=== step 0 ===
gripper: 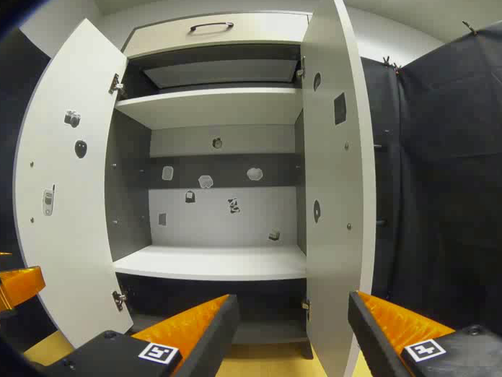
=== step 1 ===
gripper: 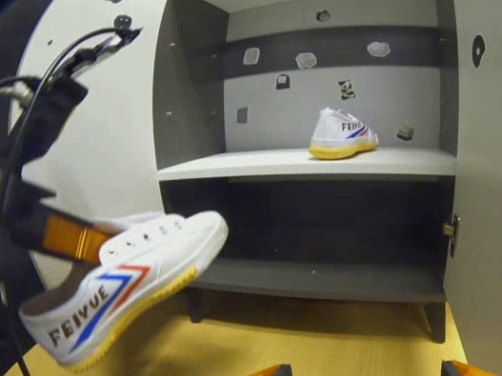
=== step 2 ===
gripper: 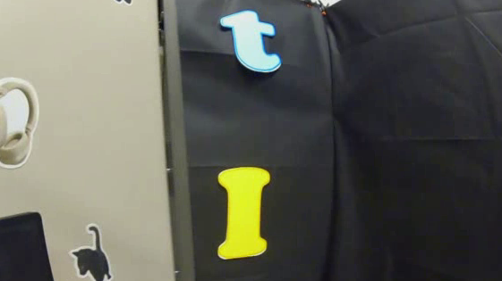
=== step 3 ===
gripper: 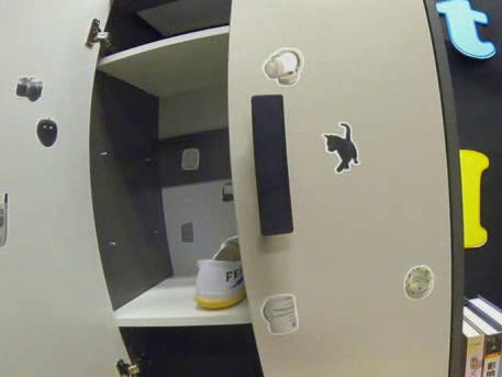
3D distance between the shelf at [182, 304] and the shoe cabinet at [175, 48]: 447 mm.
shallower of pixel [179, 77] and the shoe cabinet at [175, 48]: The shoe cabinet at [175, 48].
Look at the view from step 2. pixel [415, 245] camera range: 654 mm.
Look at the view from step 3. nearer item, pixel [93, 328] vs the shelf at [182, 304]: Pixel [93, 328].
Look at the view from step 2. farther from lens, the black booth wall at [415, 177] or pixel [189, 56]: Pixel [189, 56].
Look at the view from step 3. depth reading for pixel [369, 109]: 365 mm.
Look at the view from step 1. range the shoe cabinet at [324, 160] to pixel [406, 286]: 242 mm.
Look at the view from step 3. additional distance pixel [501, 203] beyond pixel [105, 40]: 289 mm.
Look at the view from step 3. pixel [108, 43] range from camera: 525 mm.
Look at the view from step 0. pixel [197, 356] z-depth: 74 mm.
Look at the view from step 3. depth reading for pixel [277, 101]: 341 mm.
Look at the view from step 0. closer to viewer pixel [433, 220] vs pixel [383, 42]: Pixel [433, 220].
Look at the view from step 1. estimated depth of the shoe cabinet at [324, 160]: 401 mm.
